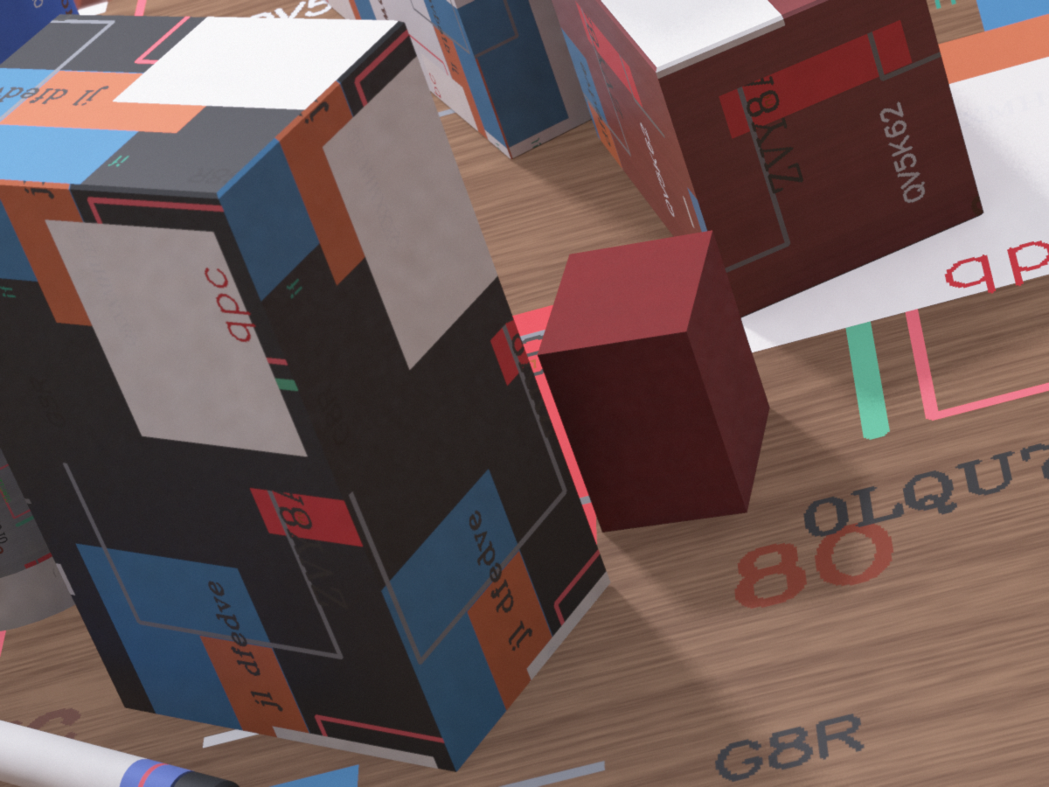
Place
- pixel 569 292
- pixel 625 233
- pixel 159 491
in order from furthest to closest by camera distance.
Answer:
pixel 625 233 > pixel 569 292 > pixel 159 491

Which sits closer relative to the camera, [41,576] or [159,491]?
[159,491]

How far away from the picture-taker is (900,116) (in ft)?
2.593

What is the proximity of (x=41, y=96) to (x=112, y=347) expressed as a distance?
2.23 inches

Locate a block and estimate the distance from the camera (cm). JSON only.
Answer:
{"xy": [656, 382], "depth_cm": 71.9}

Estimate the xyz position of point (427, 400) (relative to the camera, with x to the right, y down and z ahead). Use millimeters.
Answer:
(-20, 1, 669)

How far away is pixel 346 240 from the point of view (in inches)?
25.37

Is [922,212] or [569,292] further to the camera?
[922,212]

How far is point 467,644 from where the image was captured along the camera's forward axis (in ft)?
2.254

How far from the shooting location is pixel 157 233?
0.630m

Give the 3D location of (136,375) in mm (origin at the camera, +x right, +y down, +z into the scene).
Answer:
(-79, -4, 663)

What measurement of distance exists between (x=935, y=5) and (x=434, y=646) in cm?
31.3

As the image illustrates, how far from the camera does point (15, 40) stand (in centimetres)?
88.6

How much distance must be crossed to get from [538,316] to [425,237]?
17.4cm

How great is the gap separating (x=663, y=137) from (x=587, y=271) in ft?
0.216

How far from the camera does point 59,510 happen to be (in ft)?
2.327

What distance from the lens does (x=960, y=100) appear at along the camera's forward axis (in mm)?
861

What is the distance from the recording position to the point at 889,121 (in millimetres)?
790
